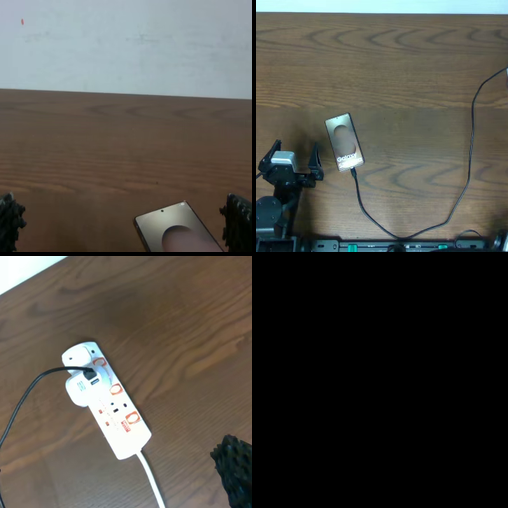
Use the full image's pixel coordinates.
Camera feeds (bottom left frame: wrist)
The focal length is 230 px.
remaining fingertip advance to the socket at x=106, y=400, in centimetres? 25.3
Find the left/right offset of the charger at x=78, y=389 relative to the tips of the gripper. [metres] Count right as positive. -0.029
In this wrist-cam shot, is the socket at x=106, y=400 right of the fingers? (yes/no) yes
